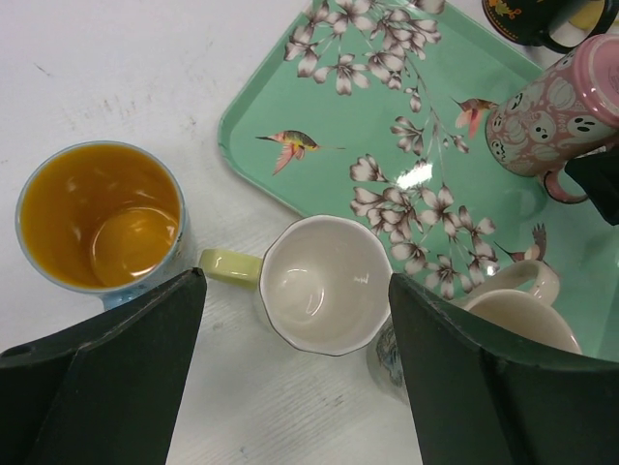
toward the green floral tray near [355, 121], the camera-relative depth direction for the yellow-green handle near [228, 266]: farther
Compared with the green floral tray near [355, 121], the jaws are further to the left in the image.
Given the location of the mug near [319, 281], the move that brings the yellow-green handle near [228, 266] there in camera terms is 5.7 centimetres to the right, 2.1 centimetres down and 10.8 centimetres forward.
